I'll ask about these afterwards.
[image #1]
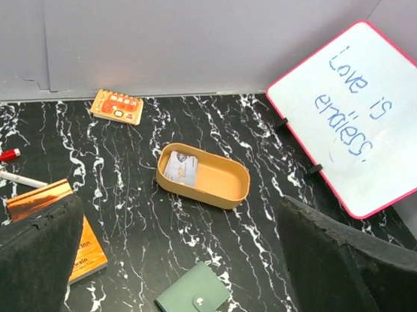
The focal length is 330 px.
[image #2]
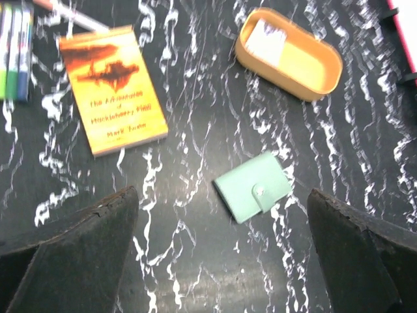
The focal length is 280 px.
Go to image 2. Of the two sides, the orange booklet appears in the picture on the left.
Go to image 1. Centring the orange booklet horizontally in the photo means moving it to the right.
